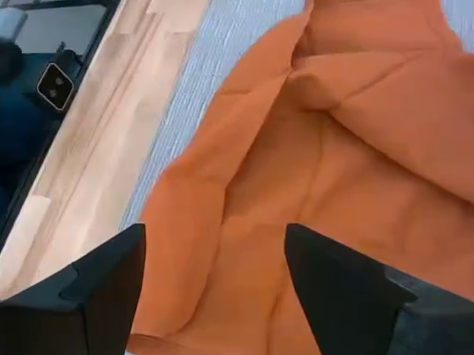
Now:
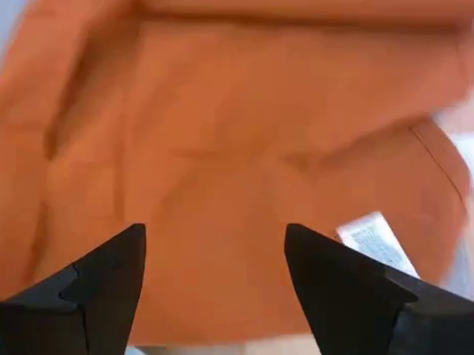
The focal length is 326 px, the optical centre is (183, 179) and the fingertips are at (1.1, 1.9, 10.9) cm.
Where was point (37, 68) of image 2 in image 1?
[228, 135]
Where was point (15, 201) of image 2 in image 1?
[200, 240]
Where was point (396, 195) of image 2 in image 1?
out of view
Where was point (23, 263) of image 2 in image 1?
[199, 291]
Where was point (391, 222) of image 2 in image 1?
out of view
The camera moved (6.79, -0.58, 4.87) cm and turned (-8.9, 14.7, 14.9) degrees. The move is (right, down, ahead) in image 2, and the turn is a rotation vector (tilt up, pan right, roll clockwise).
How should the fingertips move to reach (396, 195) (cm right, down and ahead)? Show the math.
Same point in image 1: out of view, so can't triangulate
Depth: about 19.5 cm
Right of the camera: about 12.9 cm
Down from the camera: about 1.0 cm
Offset = (right, down, depth) - fingertips = (12.9, 1.0, 19.5) - (1.1, 1.9, 10.9) = (11.8, -0.9, 8.6) cm
Would closing now pinch that exact spot? no
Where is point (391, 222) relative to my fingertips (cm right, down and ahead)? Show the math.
Same point in image 1: out of view, so can't triangulate
Depth: about 19.2 cm
Right of the camera: about 12.4 cm
Down from the camera: about 2.5 cm
Offset = (right, down, depth) - fingertips = (12.4, 2.5, 19.2) - (1.1, 1.9, 10.9) = (11.3, 0.6, 8.3) cm
Would closing now pinch that exact spot? no
